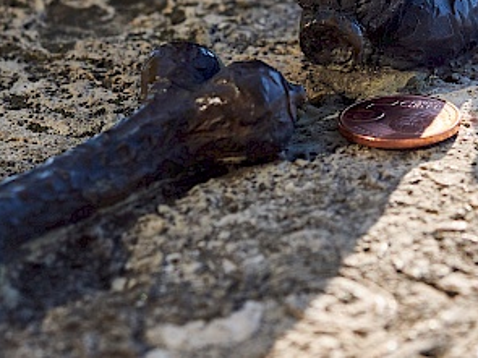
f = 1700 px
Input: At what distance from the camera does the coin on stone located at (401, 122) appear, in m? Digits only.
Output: 0.280
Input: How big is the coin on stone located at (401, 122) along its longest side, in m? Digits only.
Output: 0.020
